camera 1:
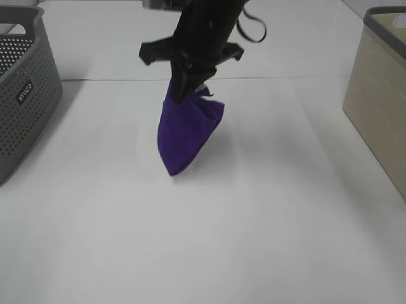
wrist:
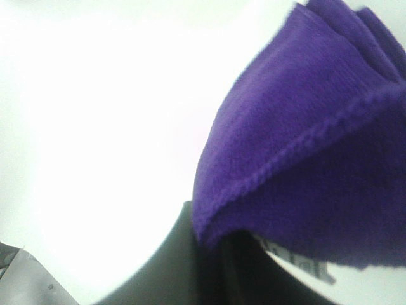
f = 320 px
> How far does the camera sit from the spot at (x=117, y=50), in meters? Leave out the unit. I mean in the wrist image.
0.319
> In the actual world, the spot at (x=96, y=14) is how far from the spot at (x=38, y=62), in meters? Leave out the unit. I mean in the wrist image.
0.087
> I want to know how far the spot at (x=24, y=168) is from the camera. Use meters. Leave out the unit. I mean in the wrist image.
0.366
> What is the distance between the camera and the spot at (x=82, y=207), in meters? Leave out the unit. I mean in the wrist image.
0.349
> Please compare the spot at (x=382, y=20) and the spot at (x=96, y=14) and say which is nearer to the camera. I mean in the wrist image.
spot at (x=382, y=20)
